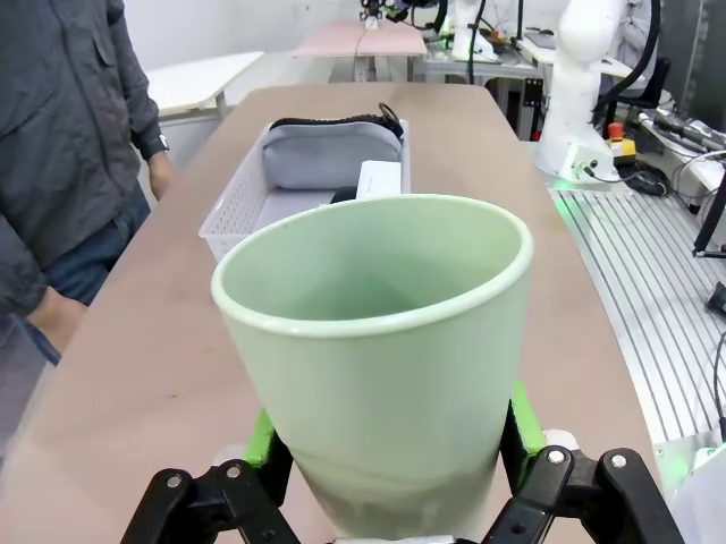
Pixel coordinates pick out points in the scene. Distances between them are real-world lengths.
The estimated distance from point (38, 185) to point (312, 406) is 55cm.
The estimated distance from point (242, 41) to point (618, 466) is 342cm.
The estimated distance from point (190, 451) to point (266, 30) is 320cm.
